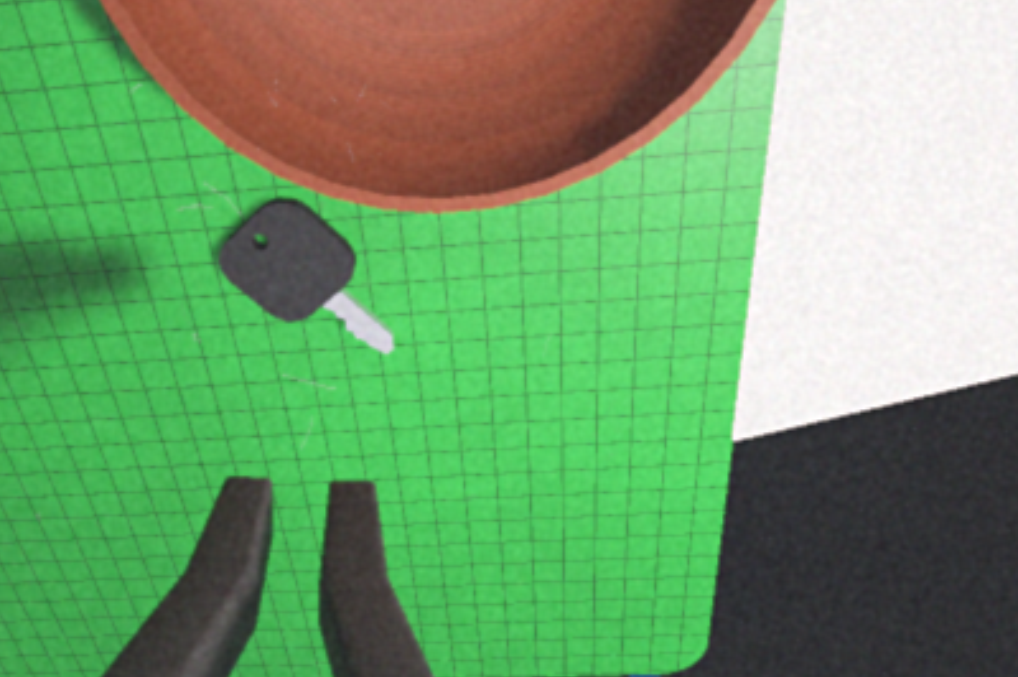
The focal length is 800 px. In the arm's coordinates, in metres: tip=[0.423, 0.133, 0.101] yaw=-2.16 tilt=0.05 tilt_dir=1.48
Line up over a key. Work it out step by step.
Key: pixel (299, 268)
Going straight down, the gripper lands at: (355, 236)
Gap right in the image: about -0.012 m
Gap up in the image: about -0.008 m
Image right, in the arm's axes = (cos(yaw), sin(yaw)) = (cos(-2.16), sin(-2.16)) = (-0.556, -0.831)
Image up, in the arm's axes = (-sin(yaw), cos(yaw)) = (0.831, -0.556)
Move = gap right * image right + gap up * image up = -0.012 * (-0.556, -0.831) + (-0.008) * (0.831, -0.556) = (0.000, 0.014) m
Goal = tip + move = (0.423, 0.133) + (0.000, 0.014) = (0.423, 0.147) m
Length of the move = sqrt(0.000^2 + 0.014^2) = 0.014 m
Lined up already (within 0.02 m)? 0.014 < 0.02, so yes
